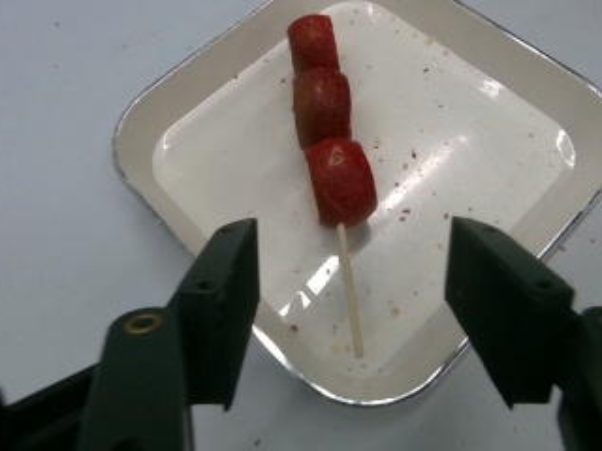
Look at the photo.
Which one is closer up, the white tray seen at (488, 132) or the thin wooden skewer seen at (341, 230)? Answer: The thin wooden skewer is nearer.
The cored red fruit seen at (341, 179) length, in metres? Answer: Looks like 0.029 m.
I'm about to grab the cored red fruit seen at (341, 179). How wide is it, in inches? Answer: Around 0.8 in, I'd say.
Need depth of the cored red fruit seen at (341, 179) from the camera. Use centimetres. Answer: 13.5 cm or so.
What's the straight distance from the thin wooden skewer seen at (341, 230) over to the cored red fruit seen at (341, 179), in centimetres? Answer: They're about 1.8 cm apart.
